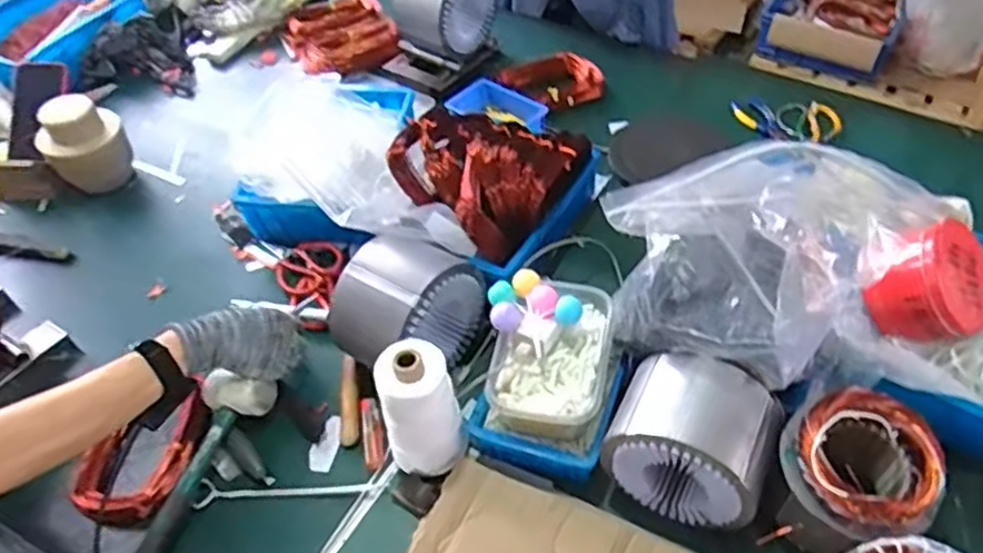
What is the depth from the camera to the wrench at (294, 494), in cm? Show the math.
Edge pixels: (194, 502), (374, 486)
Physical size across the line of sight ≈ 19.4 cm
Size in the image = √((374 - 194)² + (502 - 486)²) = 181 px
Focal length ≈ 730 px
Depth = focal length · physical size / size in the image = 730 · 19.4 / 181 = 78.2 cm
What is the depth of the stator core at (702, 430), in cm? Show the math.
Edge pixels: (716, 358), (668, 518)
Physical size across the line of sight ≈ 16.8 cm
Size in the image = √((716 - 668)² + (518 - 358)²) = 167 px
Depth = focal length · physical size / size in the image = 730 · 16.8 / 167 = 73.4 cm
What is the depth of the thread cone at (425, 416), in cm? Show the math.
Edge pixels: (404, 339), (436, 476)
Physical size across the line of sight ≈ 14.2 cm
Size in the image = √((436 - 404)² + (476 - 339)²) = 141 px
Depth = focal length · physical size / size in the image = 730 · 14.2 / 141 = 73.5 cm
